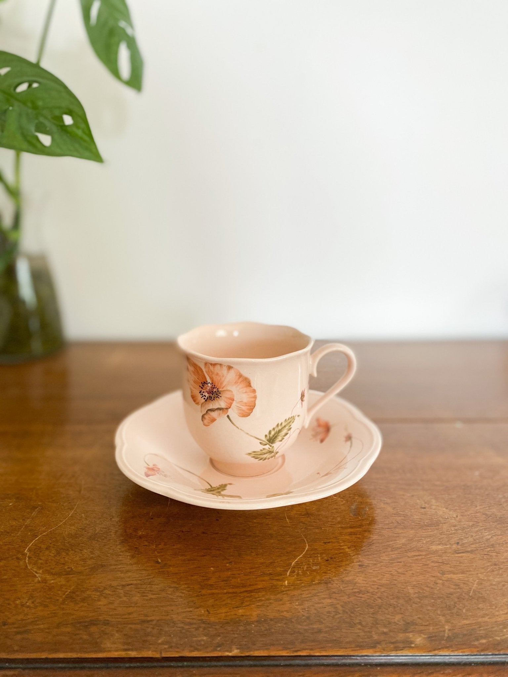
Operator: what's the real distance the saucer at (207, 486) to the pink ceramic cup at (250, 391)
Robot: 62 millimeters
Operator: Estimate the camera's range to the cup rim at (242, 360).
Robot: 372 millimeters
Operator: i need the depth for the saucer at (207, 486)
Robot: 392 millimeters
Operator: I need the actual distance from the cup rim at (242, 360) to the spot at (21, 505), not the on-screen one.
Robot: 153 millimeters
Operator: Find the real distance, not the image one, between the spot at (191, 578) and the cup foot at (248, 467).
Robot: 84 millimeters
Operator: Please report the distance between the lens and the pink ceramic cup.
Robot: 377 millimeters
